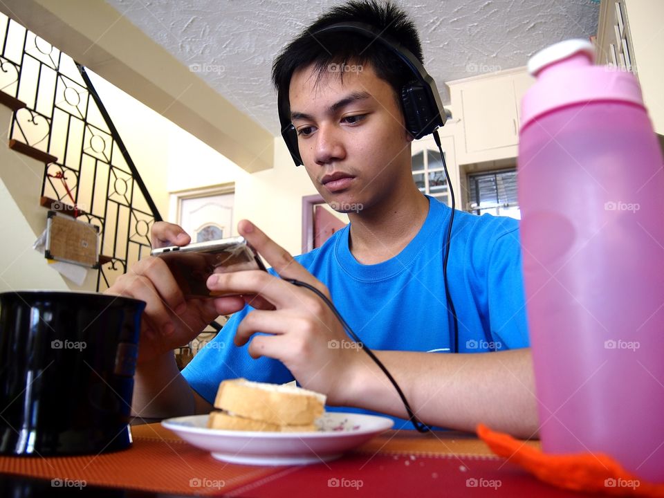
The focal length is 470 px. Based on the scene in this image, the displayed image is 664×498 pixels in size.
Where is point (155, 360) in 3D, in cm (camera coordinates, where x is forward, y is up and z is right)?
(71, -17, -26)

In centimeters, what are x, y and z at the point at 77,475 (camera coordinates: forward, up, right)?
(30, -14, -16)

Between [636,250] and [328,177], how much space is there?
2.29 feet

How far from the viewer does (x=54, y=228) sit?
2.68m

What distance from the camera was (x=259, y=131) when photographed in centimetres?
410

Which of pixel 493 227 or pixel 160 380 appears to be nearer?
pixel 160 380

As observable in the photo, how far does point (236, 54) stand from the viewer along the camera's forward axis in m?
3.13

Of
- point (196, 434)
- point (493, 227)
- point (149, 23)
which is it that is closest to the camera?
point (196, 434)

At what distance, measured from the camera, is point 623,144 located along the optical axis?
0.85ft

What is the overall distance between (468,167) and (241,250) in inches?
123

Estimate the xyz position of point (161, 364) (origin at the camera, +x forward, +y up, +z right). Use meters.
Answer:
(0.72, -0.17, -0.26)

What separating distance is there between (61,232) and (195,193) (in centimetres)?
212

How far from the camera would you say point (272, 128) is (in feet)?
13.4

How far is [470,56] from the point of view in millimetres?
3154

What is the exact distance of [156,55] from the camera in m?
3.06

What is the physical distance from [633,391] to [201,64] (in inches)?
136

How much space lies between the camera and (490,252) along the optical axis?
2.70ft

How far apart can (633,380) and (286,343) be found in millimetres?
301

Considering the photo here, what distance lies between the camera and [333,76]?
942 millimetres

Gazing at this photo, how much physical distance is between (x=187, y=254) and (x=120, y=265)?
3969 millimetres

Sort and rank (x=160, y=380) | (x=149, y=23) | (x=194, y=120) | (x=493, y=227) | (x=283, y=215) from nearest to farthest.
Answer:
(x=160, y=380), (x=493, y=227), (x=149, y=23), (x=194, y=120), (x=283, y=215)

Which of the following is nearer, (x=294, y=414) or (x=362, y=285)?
(x=294, y=414)
